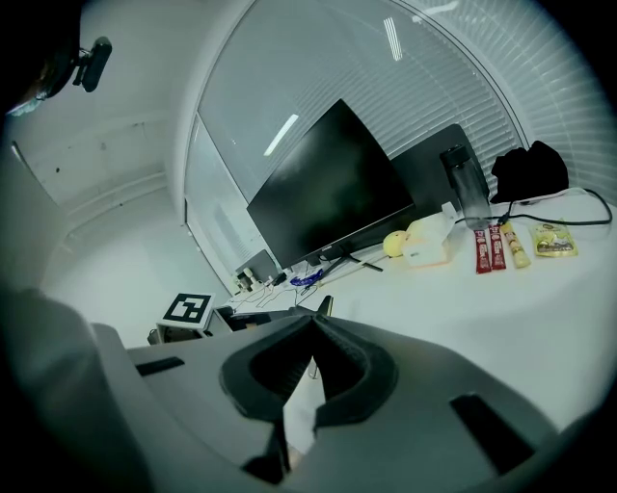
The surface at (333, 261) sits 65.1 cm from the camera.
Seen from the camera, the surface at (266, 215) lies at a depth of 62.4 cm.
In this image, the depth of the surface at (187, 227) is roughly 237.2 cm.
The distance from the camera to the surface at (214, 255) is 206.9 cm.
